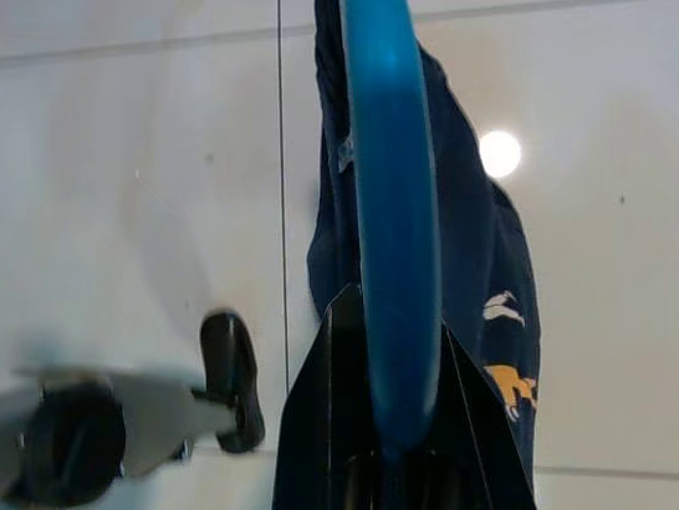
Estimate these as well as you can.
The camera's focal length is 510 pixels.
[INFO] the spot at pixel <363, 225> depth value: 7 centimetres
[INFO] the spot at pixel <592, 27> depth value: 59 centimetres
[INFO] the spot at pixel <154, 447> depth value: 45 centimetres
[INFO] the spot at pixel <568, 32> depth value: 60 centimetres
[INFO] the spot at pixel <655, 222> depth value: 59 centimetres
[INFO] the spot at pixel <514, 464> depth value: 7 centimetres
